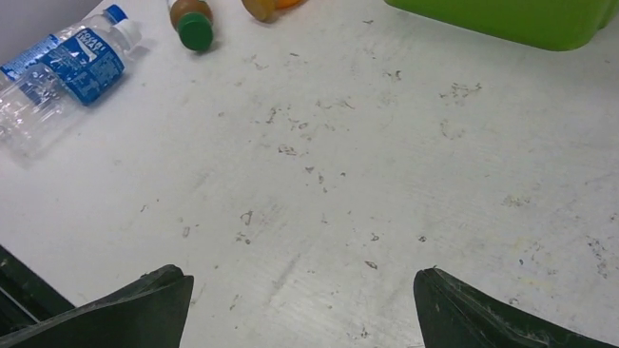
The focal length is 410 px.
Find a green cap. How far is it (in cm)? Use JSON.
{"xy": [195, 33], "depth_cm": 48.8}
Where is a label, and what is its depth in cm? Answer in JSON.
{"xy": [84, 60], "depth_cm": 48.1}
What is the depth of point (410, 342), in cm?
28.7
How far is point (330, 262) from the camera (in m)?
0.332
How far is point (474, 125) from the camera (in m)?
0.363
